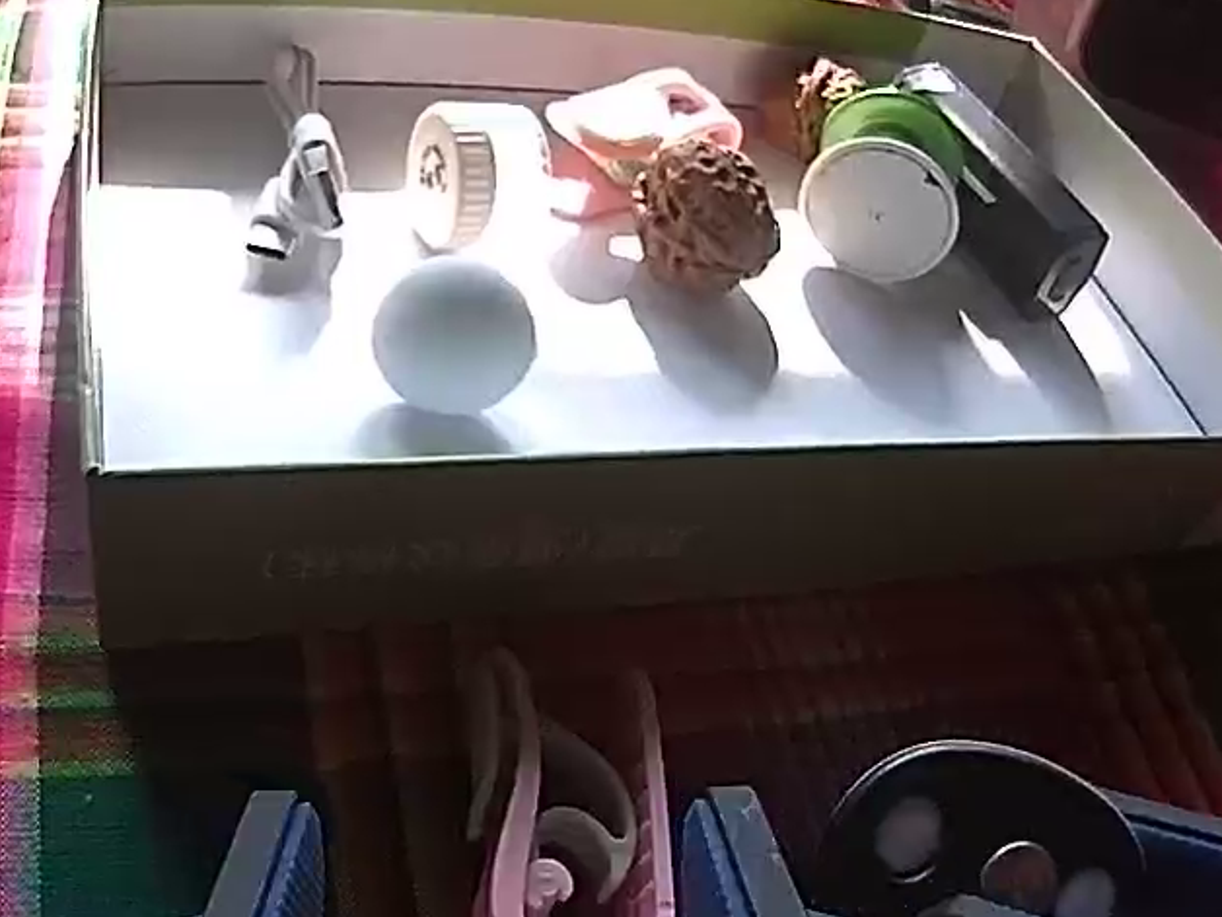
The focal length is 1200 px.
(1) Suppose each object is pasted where the other one was. Is the white-and-green spool now to the right or left of the white ball?
1. left
2. right
Solution: 1. left
(2) A sideways reach starts at the black block at 1018,195 and ends at the white ball. Which image direction is that, left or right?
1. right
2. left
Solution: 2. left
(3) If this were one lens of a stereo pair, which would show the larger disparity between left and right images: the pink clip or the black block at 1018,195?
1. the black block
2. the pink clip
Solution: 2. the pink clip
(4) If fog creeps into the image from the top edge, which of the white ball or the black block at 1018,195 is swallowed first?
1. the black block
2. the white ball
Solution: 1. the black block
(5) Turn this photo 90° to the right: does the white-and-green spool end up above or below the white roll?
1. below
2. above
Solution: 1. below
(6) Which would a vertical shutter slit moving right-to-left across the frame expose last, the black block at 1018,195 or the white roll?
1. the black block
2. the white roll
Solution: 2. the white roll
